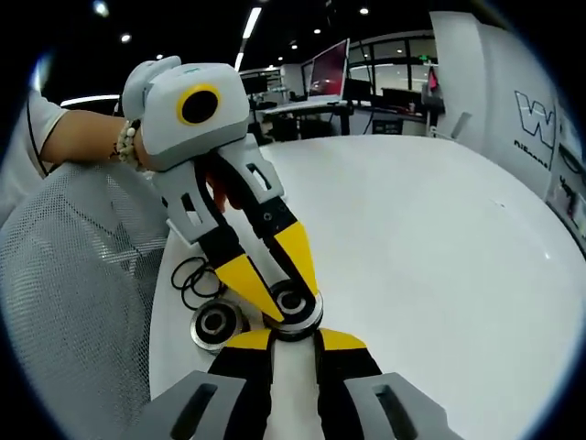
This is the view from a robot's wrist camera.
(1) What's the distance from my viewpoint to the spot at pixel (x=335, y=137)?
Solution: 525 millimetres from the camera.
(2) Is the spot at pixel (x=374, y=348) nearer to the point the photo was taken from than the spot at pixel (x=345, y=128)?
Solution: yes
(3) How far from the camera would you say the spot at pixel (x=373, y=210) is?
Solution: The depth is 227 millimetres.
